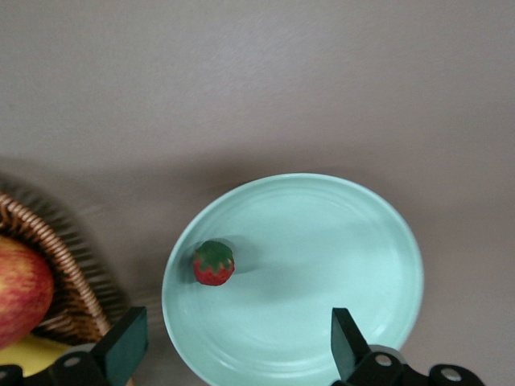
**Which direction, left or right, would a camera pan that heads away from the red-yellow apple?**
Right

**To wedge a folded napkin into the gap between the strawberry at (214, 262) and the red-yellow apple, which side of the red-yellow apple should it go against, from the camera's view: left or right?**
Right

